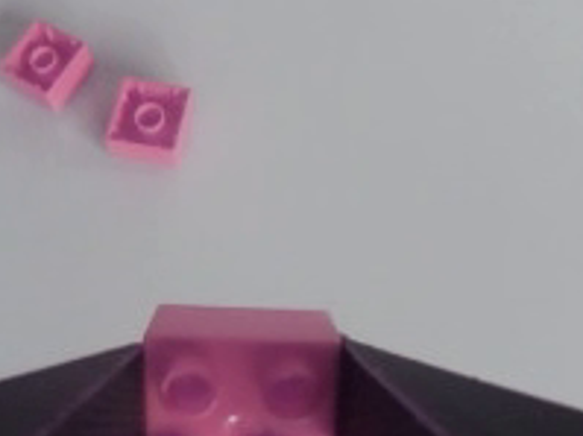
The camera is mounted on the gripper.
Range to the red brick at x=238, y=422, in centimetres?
The camera is 10.5 cm from the red brick at x=238, y=422.
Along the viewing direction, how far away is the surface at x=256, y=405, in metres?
0.104 m from the camera.
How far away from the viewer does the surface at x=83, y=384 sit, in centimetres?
7.7 cm.
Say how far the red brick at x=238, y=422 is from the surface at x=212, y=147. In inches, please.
Close to 8.1 in.
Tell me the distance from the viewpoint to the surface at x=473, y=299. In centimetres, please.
Looks like 28.2 cm.
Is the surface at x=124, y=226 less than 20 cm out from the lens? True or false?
False
